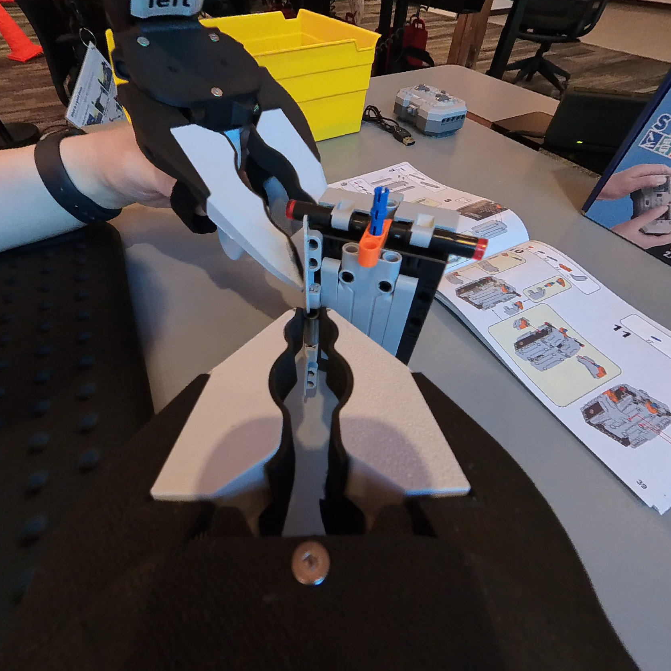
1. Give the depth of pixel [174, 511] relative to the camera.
Roughly 5.9 cm
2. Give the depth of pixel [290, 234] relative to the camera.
Roughly 21.4 cm
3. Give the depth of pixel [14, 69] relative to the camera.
Roughly 306.0 cm
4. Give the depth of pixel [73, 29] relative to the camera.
Roughly 122.4 cm
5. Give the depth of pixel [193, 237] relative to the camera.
Roughly 30.2 cm
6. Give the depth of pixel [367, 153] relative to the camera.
Roughly 42.1 cm
